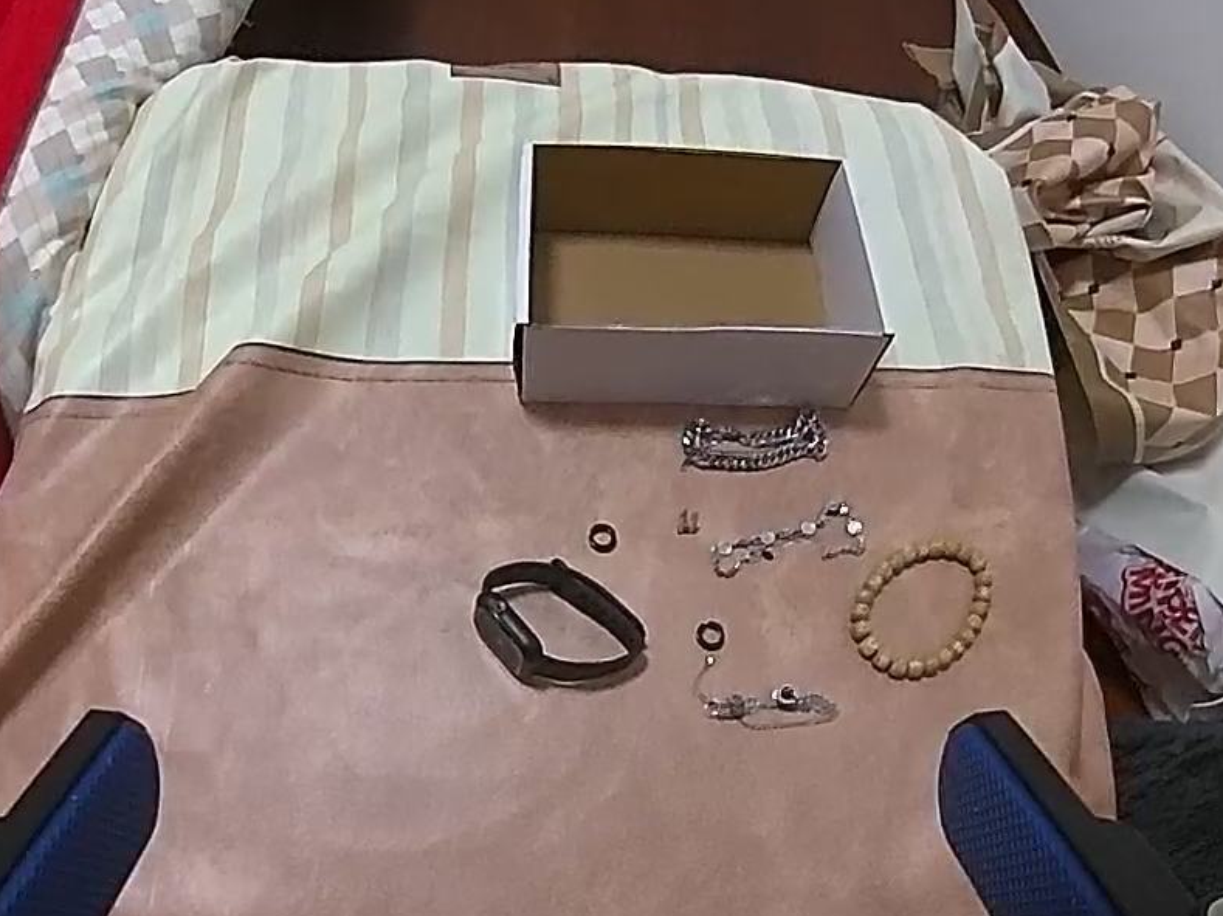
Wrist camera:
For a 5 inches opening, is the black watch at (515, 643) narrow enough?
Answer: yes
Order the striped cream cloth at (282, 202) and the black watch at (515, 643) by distance to the camera: which is closest?
Answer: the black watch
Distance of the box at (712, 279) relative to the black watch at (515, 643)? Round it.
Answer: 9 inches
